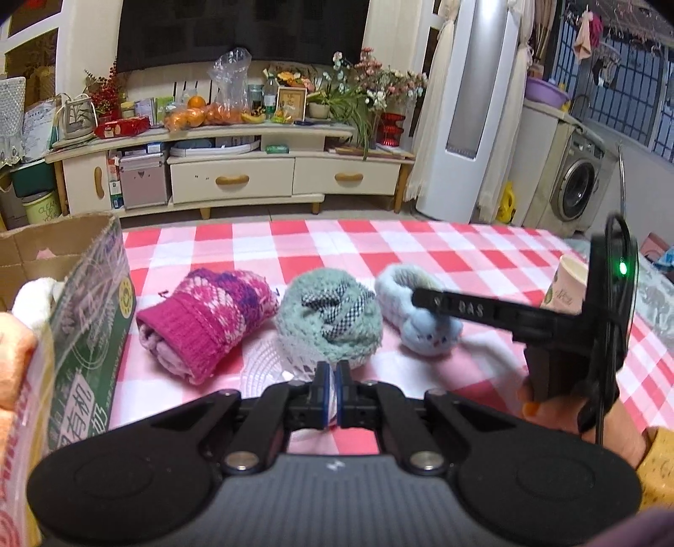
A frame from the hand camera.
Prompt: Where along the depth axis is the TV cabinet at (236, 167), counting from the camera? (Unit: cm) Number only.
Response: 115.1

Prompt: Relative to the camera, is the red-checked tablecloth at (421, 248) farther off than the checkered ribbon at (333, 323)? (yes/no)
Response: yes

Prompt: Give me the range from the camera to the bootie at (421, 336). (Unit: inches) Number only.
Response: 9.4

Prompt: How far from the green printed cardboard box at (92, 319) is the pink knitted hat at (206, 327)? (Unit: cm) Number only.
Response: 8.4

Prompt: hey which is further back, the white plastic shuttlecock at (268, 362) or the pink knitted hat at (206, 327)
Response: white plastic shuttlecock

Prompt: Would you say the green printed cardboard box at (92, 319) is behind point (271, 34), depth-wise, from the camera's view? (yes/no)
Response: no

